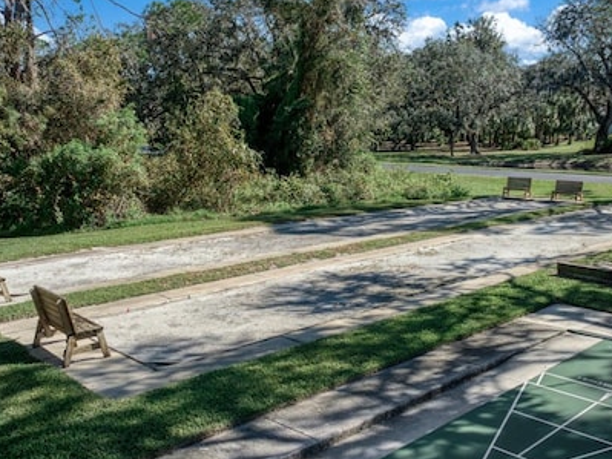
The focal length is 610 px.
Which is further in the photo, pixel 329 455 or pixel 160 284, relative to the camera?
pixel 160 284

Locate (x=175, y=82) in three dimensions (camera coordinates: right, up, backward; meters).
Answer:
(-7.16, 8.11, -33.08)

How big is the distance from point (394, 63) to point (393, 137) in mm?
30965

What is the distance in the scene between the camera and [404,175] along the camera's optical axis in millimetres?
25165

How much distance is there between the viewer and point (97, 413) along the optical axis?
5622 mm

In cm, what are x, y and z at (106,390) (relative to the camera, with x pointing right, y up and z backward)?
(-198, -159, -619)

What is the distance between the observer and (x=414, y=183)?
24.4 m

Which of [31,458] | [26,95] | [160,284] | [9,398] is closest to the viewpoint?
[31,458]

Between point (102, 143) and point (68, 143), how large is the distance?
38.7 inches

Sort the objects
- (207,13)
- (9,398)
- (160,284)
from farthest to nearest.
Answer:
1. (207,13)
2. (160,284)
3. (9,398)

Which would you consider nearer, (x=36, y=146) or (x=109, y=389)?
(x=109, y=389)

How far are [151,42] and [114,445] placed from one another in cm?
3205

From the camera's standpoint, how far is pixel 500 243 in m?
13.9

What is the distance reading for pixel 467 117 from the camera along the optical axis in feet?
168

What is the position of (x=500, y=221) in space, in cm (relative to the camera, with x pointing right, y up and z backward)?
(544, 23, -1695)

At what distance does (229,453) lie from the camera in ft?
16.4

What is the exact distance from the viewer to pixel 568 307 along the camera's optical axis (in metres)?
9.03

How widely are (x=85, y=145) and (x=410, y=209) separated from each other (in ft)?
33.6

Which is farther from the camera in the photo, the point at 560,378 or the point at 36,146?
the point at 36,146

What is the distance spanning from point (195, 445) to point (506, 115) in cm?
5355

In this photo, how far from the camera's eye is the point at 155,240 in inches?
562

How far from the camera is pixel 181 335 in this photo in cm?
791

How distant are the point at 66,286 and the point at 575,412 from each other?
7.95 meters
